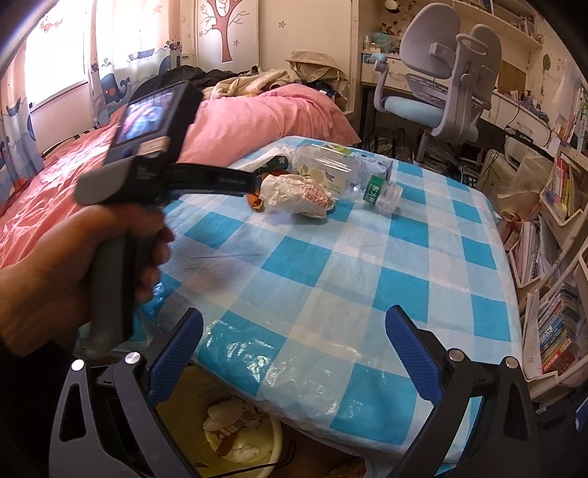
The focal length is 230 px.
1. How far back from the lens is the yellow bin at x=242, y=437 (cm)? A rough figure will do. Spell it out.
thirty-seven centimetres
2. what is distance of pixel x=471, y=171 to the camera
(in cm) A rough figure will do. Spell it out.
one hundred nine centimetres
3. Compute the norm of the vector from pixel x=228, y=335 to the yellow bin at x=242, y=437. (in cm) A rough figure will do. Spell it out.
forty-two centimetres
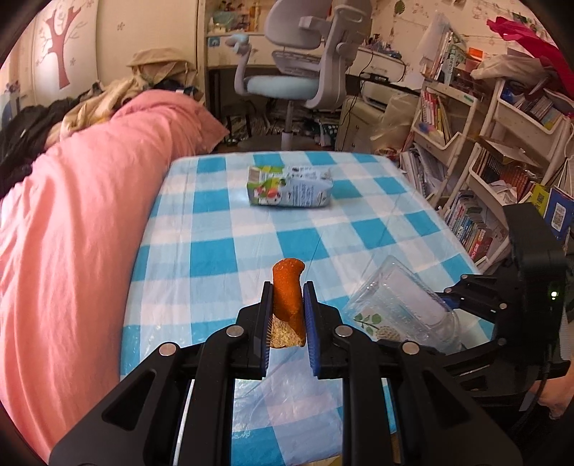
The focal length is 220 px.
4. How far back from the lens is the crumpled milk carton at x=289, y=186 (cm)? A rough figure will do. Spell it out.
thirty-one centimetres
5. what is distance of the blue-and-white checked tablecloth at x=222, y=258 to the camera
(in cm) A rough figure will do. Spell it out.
twenty-five centimetres
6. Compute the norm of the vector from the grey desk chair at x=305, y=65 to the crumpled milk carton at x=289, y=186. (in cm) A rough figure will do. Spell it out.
fifty-eight centimetres
